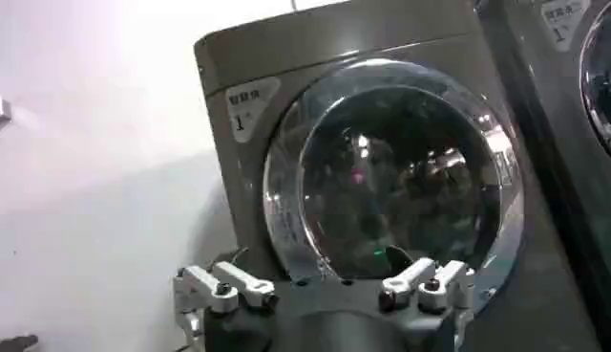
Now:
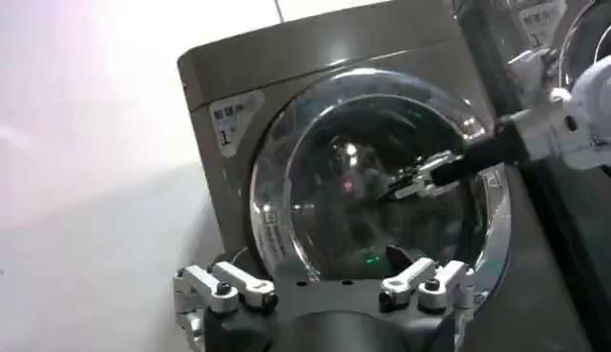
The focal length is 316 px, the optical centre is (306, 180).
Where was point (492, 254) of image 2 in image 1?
[502, 252]
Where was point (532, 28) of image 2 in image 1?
[554, 22]
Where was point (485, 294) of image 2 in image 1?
[492, 291]
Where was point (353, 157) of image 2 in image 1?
[365, 149]
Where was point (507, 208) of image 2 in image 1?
[520, 206]
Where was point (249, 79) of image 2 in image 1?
[265, 66]
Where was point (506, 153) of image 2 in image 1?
moved
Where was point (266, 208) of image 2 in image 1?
[279, 198]
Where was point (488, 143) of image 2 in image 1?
moved
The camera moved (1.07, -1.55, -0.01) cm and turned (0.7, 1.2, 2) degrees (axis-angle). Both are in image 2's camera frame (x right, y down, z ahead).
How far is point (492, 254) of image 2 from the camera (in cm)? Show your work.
Same point in image 1: (502, 252)
Lens distortion: small
With the camera's turn undone = (502, 252) rotated by (-0.7, -1.2, -2) degrees = (496, 248)
Disparity in y = 248 - 254 = -6 px, too small to triangulate
Depth ≈ 64.5 cm
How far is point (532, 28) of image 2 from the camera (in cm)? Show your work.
Same point in image 1: (554, 22)
Lens distortion: small
With the camera's turn undone = (554, 22) rotated by (-0.7, -1.2, -2) degrees = (537, 21)
Disparity in y = 21 - 28 = -7 px, too small to triangulate
Depth ≈ 78.6 cm
